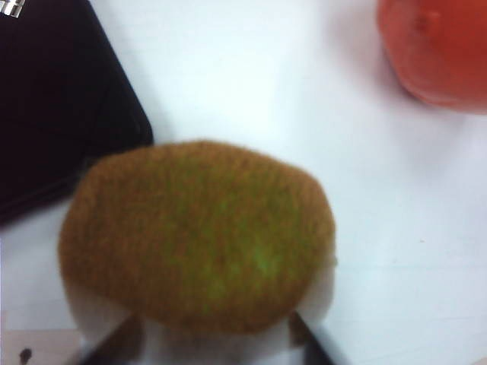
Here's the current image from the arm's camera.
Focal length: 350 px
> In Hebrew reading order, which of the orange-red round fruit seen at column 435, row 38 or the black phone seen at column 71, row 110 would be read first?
The orange-red round fruit
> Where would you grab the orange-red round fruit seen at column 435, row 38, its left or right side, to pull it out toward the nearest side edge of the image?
Right
